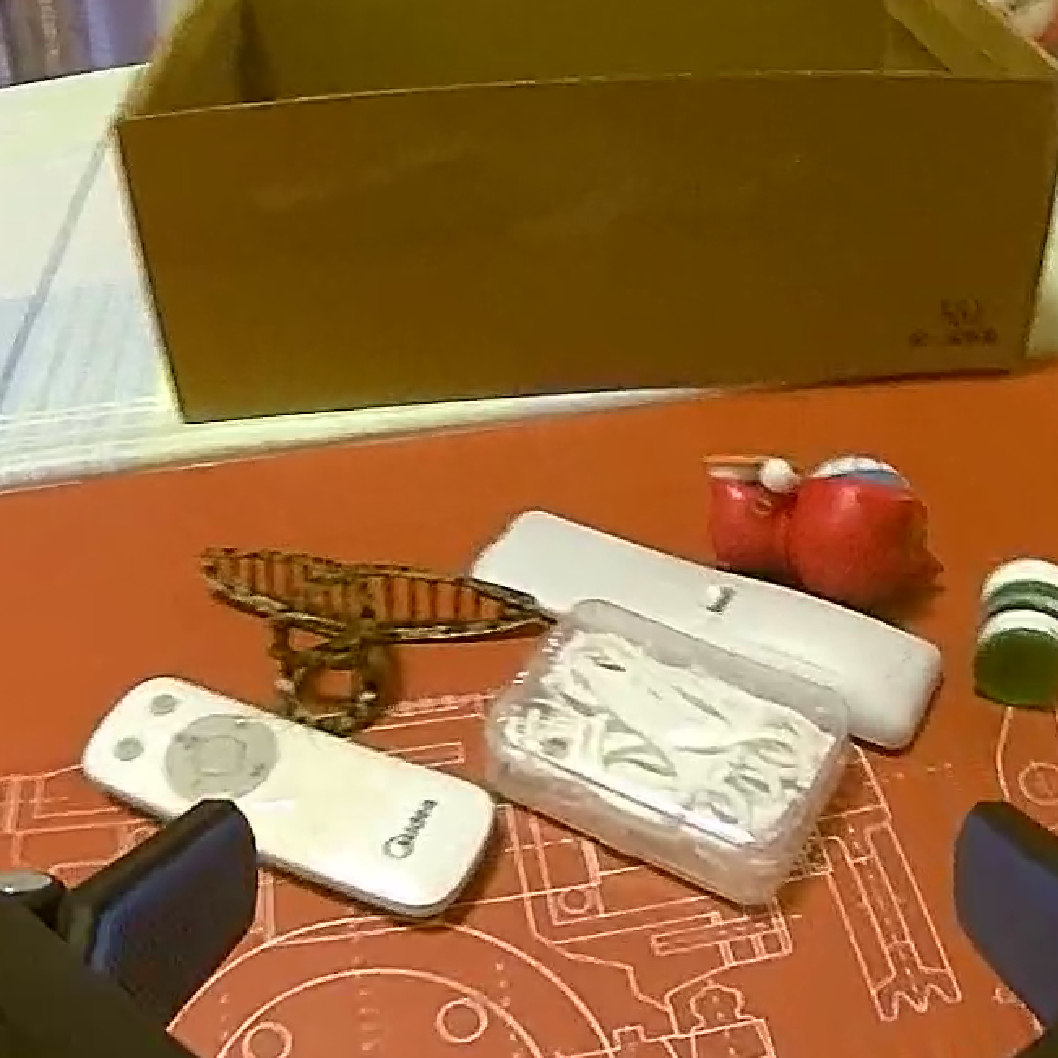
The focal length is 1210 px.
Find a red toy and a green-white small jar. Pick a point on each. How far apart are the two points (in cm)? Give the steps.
Red toy: pixel (817, 526), depth ≈ 35.1 cm
Green-white small jar: pixel (1023, 630), depth ≈ 32.7 cm
Difference across the image ≈ 6.3 cm
Depth difference = 35.1 - 32.7 = 2.4 cm
Total distance = √(difference across the image² + depth difference²) = √(6.3² + 2.4²) = 6.7 cm
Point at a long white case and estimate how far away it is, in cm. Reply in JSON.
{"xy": [708, 622], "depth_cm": 34.9}
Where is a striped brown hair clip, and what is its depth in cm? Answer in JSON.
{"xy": [357, 609], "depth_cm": 36.2}
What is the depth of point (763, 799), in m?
0.288
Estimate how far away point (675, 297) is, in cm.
42.9
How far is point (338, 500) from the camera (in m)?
0.410
